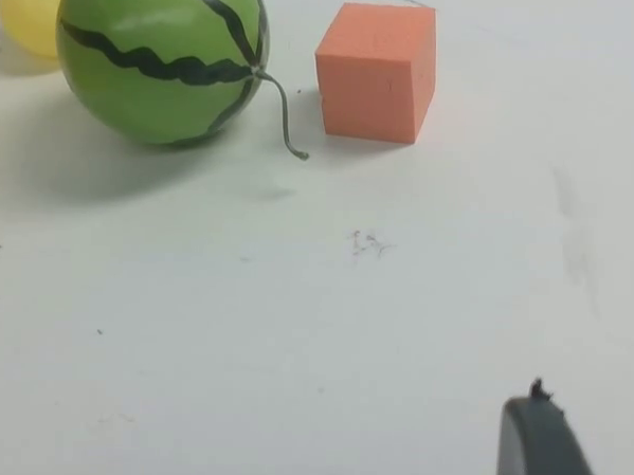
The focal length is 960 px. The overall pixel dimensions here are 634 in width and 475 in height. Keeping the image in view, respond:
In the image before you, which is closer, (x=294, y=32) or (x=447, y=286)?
(x=447, y=286)

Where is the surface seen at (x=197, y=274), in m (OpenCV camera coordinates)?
(-0.039, 0.012, 0.313)

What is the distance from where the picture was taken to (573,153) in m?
0.335

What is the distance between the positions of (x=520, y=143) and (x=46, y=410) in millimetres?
184

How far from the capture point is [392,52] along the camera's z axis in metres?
0.332

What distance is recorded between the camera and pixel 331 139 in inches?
14.05

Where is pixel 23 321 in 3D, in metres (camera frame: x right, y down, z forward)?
(-0.095, 0.027, 0.306)

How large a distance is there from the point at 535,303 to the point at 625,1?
17.0 cm

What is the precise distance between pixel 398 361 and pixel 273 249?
6.3 cm

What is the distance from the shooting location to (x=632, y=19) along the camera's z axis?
388 mm

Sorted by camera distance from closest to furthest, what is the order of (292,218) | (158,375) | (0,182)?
(158,375) < (292,218) < (0,182)

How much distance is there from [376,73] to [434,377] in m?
0.115

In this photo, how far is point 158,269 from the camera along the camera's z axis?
31.6 cm

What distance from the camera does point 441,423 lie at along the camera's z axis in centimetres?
26.1

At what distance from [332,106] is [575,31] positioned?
0.109 m

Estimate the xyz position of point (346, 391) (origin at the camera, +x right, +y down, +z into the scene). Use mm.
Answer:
(8, 44, 272)

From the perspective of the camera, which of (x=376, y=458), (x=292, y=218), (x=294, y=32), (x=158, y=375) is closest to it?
(x=376, y=458)

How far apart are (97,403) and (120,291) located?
0.045m

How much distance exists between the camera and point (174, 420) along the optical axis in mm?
271

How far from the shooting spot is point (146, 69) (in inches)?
12.54

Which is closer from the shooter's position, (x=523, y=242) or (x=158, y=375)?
(x=158, y=375)

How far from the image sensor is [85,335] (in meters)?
0.299

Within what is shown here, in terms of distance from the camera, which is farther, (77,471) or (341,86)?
(341,86)
